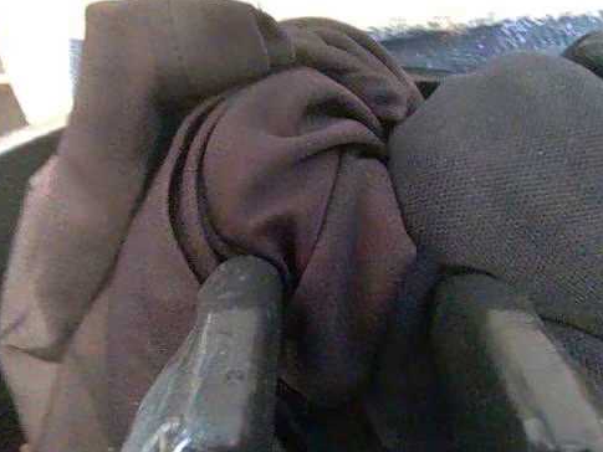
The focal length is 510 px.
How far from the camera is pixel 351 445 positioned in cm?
10.6

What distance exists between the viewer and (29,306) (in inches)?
4.89

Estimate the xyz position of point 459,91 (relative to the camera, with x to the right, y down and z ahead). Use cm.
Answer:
(3.5, -3.0, 11.1)

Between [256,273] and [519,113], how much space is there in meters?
0.059

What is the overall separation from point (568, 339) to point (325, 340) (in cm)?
4.4

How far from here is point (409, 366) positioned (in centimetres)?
9.6

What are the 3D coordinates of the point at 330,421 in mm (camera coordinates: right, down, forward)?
(6, 42, 105)

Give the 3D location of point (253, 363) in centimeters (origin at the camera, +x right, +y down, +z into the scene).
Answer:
(-0.6, 1.8, 6.5)

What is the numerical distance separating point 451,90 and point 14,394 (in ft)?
0.465

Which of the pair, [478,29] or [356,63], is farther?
[478,29]

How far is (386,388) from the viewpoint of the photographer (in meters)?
0.098

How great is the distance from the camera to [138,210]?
0.115 meters

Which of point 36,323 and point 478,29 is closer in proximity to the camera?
point 36,323

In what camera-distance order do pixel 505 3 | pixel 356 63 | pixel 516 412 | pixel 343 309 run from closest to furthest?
pixel 516 412
pixel 343 309
pixel 356 63
pixel 505 3

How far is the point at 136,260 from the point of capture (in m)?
0.109

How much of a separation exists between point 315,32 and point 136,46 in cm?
4.4

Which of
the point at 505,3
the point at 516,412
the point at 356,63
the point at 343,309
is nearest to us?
the point at 516,412

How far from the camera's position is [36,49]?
0.191 m

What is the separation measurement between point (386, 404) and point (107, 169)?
0.078m

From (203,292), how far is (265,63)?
0.176 ft

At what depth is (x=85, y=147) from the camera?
0.111 meters

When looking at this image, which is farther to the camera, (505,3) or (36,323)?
(505,3)

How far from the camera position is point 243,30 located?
0.107m
